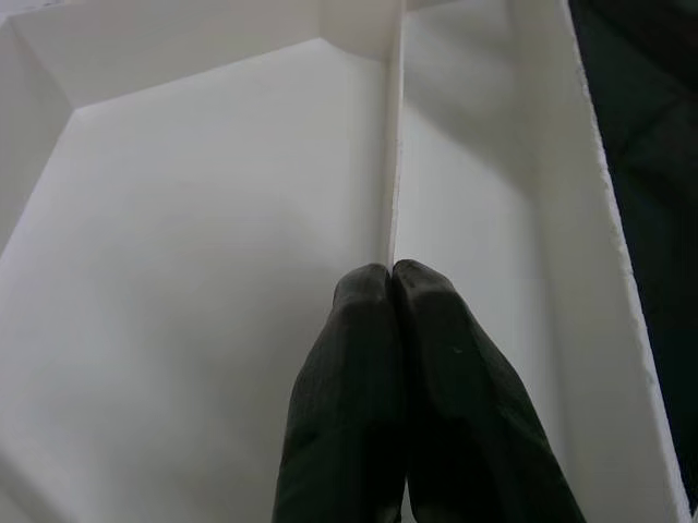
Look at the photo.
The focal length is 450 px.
Question: Please estimate how far point column 651, row 400 lies from point column 175, row 95. Report lengths in m. Just the number.
Answer: 0.205

Question: What's the camera's distance to point column 175, row 95 (m)? Just the number.
Answer: 0.198

Question: Relative to the camera, is point column 177, row 86 farther off than point column 370, row 355? Yes or no?
Answer: Yes.

Question: How distant is point column 462, row 192 from point column 177, row 86 (m)? Just the number.
Answer: 0.138

